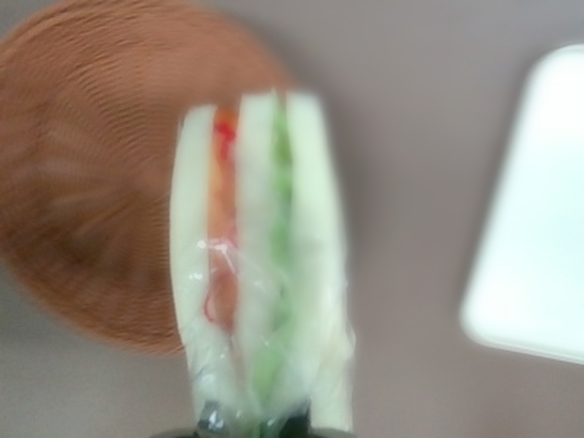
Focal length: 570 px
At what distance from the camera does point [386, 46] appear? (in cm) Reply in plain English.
Relative to the camera, point [386, 46] sits at a depth of 43.8 cm.
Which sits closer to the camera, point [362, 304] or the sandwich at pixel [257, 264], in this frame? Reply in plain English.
Of point [362, 304] and the sandwich at pixel [257, 264], the camera is closer to the sandwich at pixel [257, 264].
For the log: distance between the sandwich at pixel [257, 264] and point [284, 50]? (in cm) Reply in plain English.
Between the sandwich at pixel [257, 264] and point [284, 50], the distance is 35.0 cm.
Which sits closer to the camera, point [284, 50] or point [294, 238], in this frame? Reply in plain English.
Between point [284, 50] and point [294, 238], the one that comes first in depth is point [294, 238].
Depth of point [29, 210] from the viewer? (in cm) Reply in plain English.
Point [29, 210] appears at a camera distance of 50.7 cm.
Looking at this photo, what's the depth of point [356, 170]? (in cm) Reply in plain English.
From the lens, point [356, 170] is about 47.6 cm away.
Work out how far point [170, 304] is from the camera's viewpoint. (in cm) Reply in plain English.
The z-distance from the camera to point [170, 304] is 51.7 cm.
